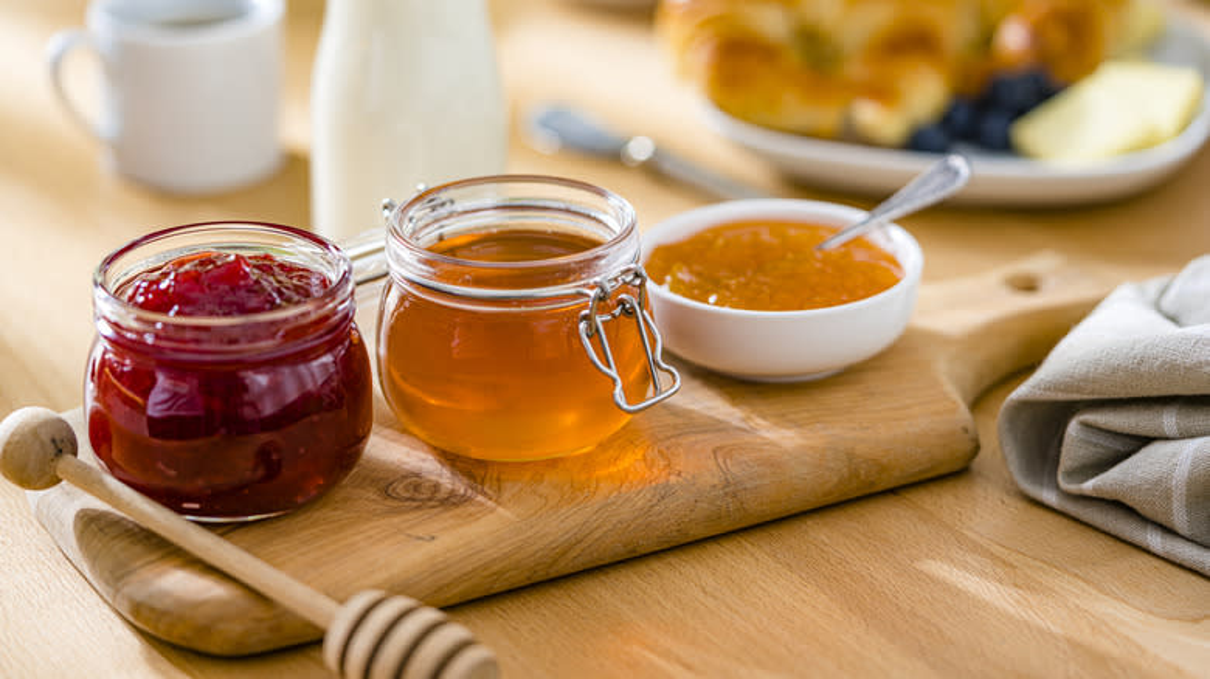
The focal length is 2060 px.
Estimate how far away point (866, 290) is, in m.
0.725
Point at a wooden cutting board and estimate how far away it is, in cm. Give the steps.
Position in the image: (596, 489)
Endpoints: (115, 605), (1108, 287)
Apparent span = √((1108 − 115)² + (605 − 287)²) = 1043 px
Real span ≈ 33.8 cm
Depth = focal length × real span ÷ apparent span = 2060 × 33.8 ÷ 1043 = 66.8 cm
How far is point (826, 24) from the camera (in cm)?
99.3
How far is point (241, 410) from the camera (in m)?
0.608
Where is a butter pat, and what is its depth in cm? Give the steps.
Position in the image: (1111, 112)
Endpoints: (1013, 143), (1203, 86)
Apparent span = √((1203 − 1013)² + (143 − 86)²) = 198 px
Real span ≈ 9.1 cm
Depth = focal length × real span ÷ apparent span = 2060 × 9.1 ÷ 198 = 94.7 cm
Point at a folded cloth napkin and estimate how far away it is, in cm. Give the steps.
Position in the image: (1127, 417)
Endpoints: (1111, 532), (1142, 284)
Apparent span = √((1142 − 1111)² + (532 − 284)²) = 250 px
Real span ≈ 8.2 cm
Depth = focal length × real span ÷ apparent span = 2060 × 8.2 ÷ 250 = 67.6 cm
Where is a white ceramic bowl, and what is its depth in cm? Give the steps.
Position in the image: (782, 329)
Endpoints: (652, 307), (912, 304)
Apparent span = √((912 − 652)² + (307 − 304)²) = 260 px
Real span ≈ 9.0 cm
Depth = focal length × real span ÷ apparent span = 2060 × 9.0 ÷ 260 = 71.3 cm
